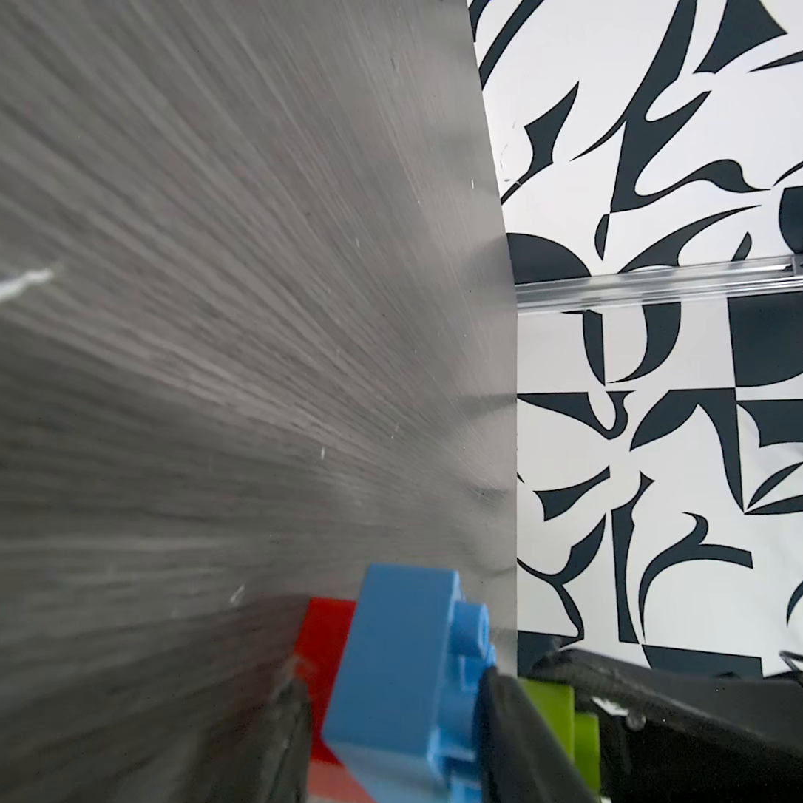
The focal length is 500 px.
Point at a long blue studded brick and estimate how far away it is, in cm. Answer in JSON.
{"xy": [418, 654], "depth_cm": 8.4}
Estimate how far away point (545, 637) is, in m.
0.69
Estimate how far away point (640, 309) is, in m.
0.76
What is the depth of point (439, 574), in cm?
9.3
